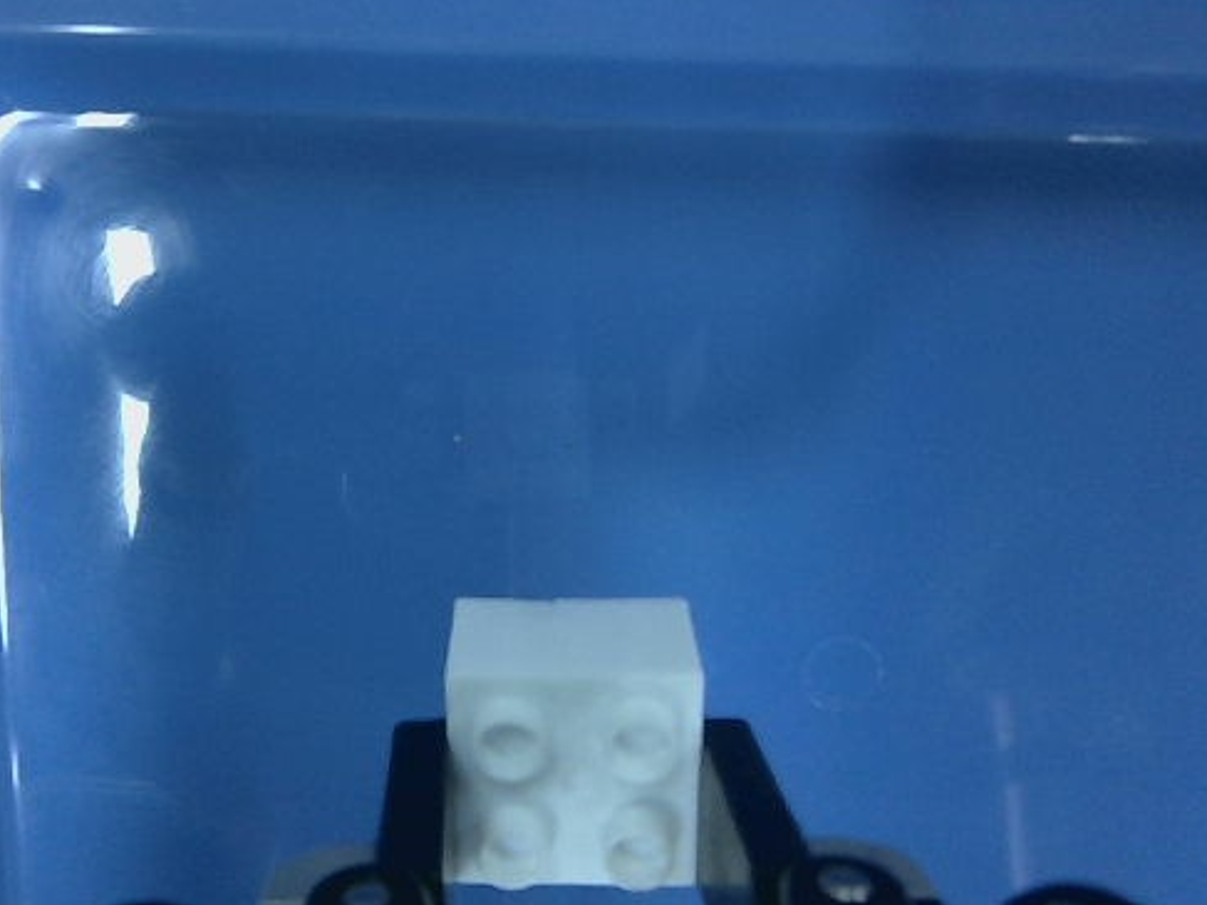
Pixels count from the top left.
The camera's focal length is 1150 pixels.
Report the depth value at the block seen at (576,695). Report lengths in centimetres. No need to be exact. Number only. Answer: 14
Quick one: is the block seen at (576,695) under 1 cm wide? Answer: No.
